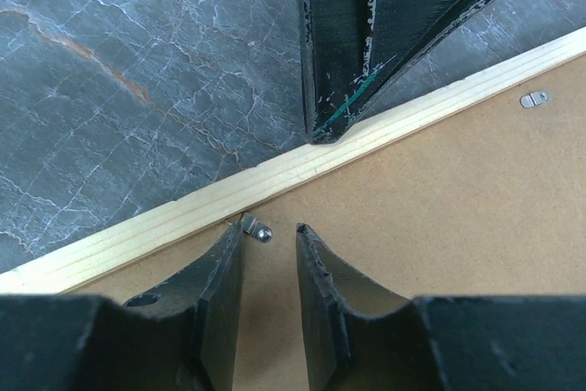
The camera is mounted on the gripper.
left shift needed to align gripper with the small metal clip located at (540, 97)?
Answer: No
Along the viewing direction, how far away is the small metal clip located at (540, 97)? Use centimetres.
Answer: About 21.6 centimeters
